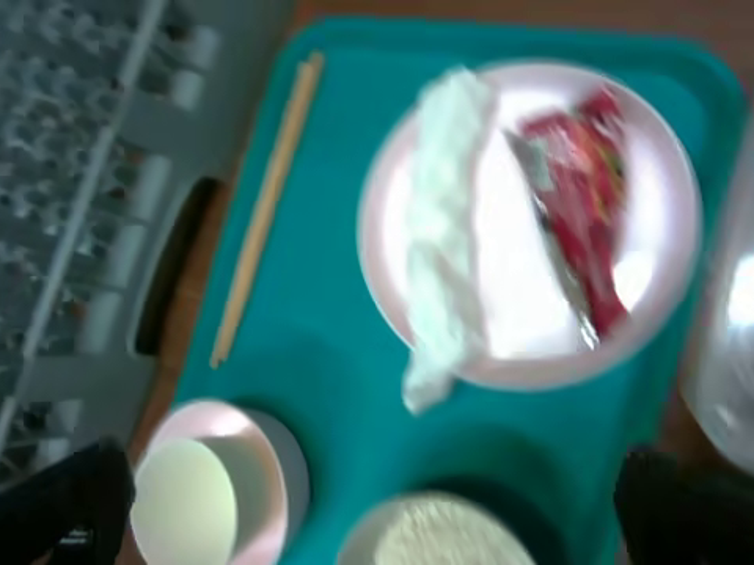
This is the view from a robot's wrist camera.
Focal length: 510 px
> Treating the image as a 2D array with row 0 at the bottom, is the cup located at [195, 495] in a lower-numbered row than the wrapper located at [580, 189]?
yes
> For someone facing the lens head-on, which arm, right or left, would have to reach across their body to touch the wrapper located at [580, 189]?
right
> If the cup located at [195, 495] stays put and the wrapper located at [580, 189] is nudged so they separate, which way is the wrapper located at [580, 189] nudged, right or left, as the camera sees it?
right
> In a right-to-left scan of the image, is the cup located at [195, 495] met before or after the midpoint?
after
